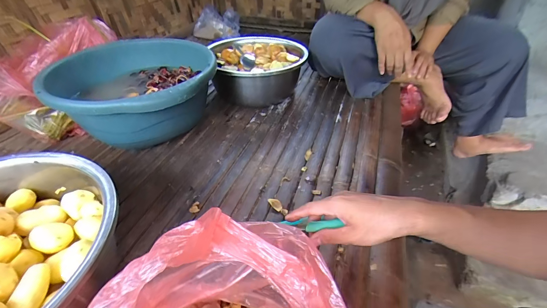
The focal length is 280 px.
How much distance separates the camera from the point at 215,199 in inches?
19.55

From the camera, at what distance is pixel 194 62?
0.704 metres

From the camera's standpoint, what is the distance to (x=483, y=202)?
3.270 ft

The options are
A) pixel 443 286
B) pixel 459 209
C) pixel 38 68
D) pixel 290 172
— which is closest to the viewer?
pixel 459 209

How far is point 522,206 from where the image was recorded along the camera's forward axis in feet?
2.976

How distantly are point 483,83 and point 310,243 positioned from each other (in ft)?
3.040

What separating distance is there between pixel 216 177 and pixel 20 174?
29.0cm

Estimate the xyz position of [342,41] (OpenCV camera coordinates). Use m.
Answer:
(0.182, -0.296, 0.727)

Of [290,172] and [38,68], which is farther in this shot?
[38,68]

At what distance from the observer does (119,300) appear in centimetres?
19.3

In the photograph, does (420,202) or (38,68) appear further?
(38,68)

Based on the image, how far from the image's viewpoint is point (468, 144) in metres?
1.053

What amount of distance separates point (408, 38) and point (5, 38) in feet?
3.148

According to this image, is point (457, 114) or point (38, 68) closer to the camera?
point (38, 68)

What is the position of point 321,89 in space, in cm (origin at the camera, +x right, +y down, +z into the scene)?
(15.4, -20.4, 88.3)

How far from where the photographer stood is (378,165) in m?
0.550

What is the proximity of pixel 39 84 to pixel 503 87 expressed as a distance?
1205 mm

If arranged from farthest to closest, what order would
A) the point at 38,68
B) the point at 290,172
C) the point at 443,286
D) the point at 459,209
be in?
the point at 443,286
the point at 38,68
the point at 290,172
the point at 459,209

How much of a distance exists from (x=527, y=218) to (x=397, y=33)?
0.548m

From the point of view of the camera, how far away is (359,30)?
717 mm

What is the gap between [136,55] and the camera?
0.725 m

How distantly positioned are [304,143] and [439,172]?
3.786 ft

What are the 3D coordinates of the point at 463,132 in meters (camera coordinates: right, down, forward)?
(0.715, -0.080, 1.041)
